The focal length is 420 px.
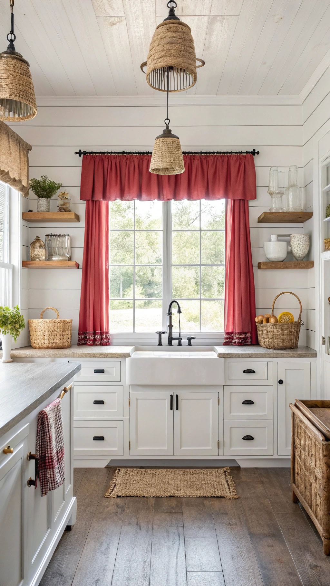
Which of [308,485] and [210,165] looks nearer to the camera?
[308,485]

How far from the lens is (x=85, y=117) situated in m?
3.73

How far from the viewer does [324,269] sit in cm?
324

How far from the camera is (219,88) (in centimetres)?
353

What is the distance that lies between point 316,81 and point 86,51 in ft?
5.81

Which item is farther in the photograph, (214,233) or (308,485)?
(214,233)

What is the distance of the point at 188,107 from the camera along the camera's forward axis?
370 centimetres

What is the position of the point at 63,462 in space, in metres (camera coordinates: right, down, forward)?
(-0.51, 0.86, 2.11)

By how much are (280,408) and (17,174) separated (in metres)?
2.74

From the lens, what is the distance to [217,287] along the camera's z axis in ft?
12.4

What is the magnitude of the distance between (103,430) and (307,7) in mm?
3179

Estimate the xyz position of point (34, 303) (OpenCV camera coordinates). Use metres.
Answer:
(-1.17, 0.10, 3.75)

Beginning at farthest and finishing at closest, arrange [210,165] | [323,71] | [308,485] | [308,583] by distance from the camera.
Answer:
[210,165]
[323,71]
[308,485]
[308,583]

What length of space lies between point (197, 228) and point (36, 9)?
2006 millimetres

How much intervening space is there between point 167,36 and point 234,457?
2875 mm

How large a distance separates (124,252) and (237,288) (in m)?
1.07

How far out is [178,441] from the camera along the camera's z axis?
322 cm

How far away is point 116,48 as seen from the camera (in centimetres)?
293

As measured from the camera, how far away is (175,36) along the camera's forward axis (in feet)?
5.04

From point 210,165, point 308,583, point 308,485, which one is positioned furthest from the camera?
point 210,165

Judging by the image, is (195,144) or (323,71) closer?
(323,71)

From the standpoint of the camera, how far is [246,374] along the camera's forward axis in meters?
3.25

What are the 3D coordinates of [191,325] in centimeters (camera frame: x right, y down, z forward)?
(24, 30, 378)
